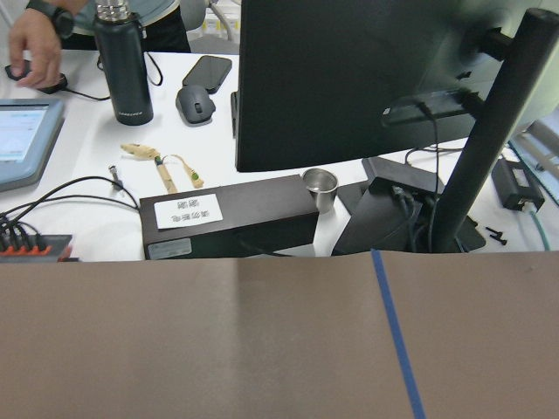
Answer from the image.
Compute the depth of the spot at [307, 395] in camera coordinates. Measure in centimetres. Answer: 33.9 cm
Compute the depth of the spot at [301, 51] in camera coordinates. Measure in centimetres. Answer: 37.6 cm
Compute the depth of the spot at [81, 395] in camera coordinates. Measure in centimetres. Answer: 32.5 cm
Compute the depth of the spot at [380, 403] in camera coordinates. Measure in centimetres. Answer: 33.9 cm
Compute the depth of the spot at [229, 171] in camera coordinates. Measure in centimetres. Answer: 68.1 cm
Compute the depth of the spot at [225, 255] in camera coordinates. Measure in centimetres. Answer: 54.0 cm
